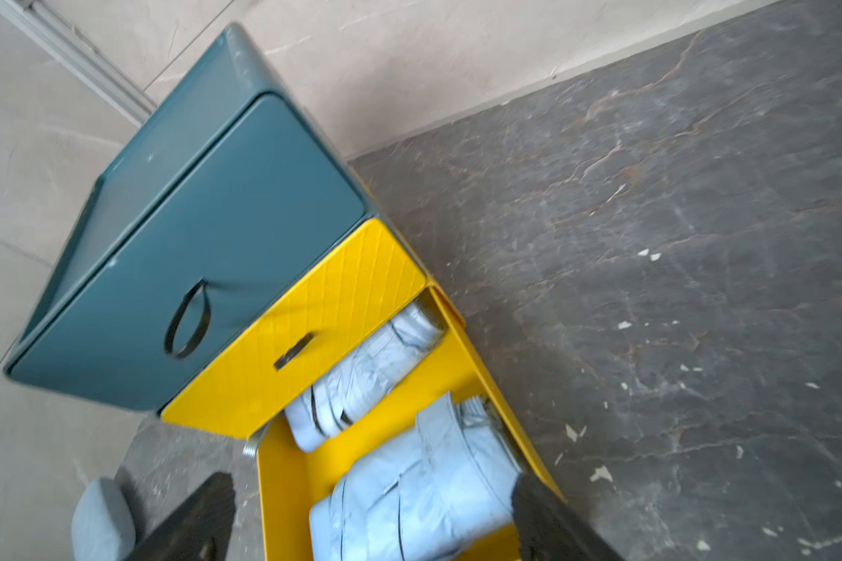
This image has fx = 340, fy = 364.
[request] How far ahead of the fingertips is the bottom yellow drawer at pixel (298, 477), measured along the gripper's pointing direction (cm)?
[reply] Approx. 13.3 cm
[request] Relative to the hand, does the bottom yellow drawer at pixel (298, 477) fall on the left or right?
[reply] Left
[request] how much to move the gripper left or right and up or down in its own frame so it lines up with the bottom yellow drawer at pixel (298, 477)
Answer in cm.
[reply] 6.9 cm to the left; 17.4 cm down
